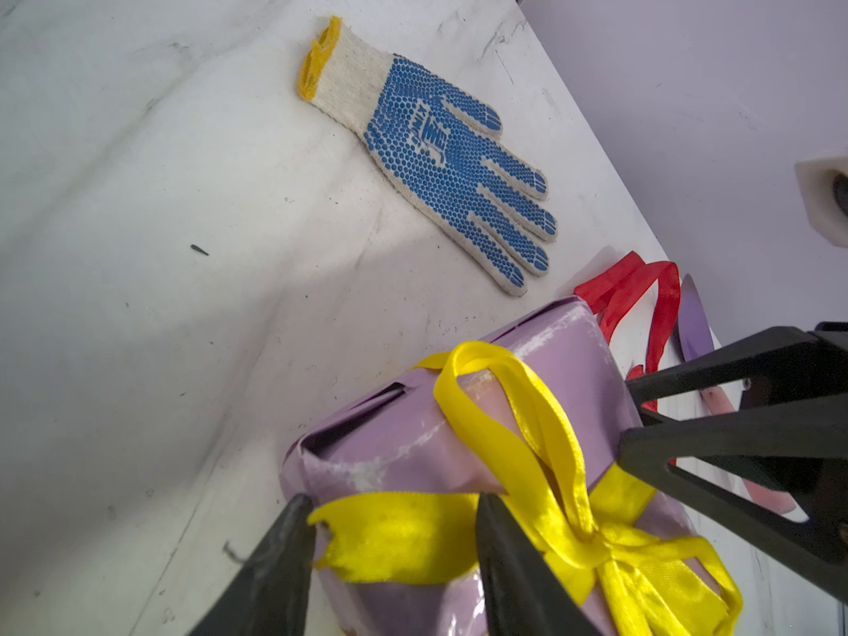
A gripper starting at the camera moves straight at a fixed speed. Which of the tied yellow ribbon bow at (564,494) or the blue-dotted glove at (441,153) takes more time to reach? the blue-dotted glove
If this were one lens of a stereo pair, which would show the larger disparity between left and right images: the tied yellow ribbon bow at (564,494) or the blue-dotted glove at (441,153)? the tied yellow ribbon bow
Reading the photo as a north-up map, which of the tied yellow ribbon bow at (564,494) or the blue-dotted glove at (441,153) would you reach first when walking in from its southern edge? the tied yellow ribbon bow
